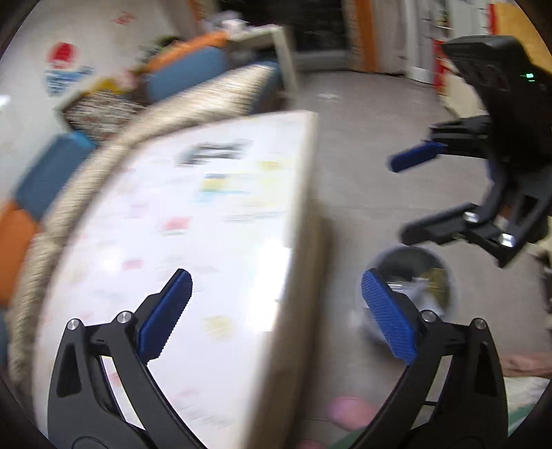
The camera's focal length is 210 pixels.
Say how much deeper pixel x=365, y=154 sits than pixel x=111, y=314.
78.0 centimeters

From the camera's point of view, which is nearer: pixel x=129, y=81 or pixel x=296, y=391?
pixel x=296, y=391

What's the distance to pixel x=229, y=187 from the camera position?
37.2 centimeters

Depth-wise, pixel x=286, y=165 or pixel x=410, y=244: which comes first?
pixel x=410, y=244

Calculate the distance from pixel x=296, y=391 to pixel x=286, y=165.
60.3 centimeters

